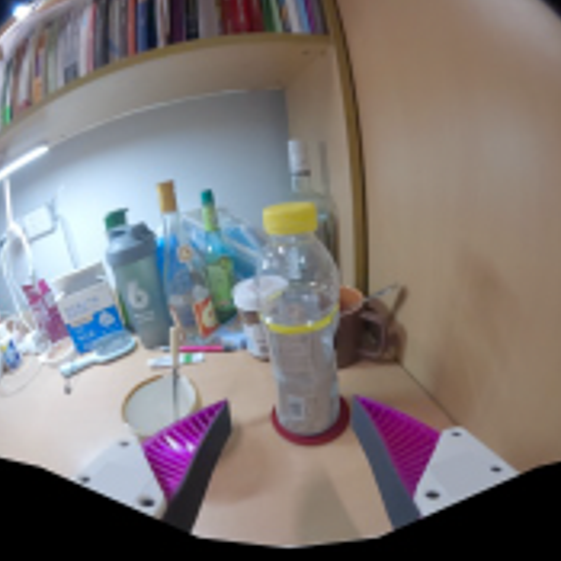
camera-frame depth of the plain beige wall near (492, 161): 162 millimetres
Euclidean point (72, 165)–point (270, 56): 587 millimetres
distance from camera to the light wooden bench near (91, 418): 309 millimetres
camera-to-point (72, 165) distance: 540 millimetres
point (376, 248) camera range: 379 millimetres
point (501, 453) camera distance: 168 millimetres
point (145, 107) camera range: 448 millimetres
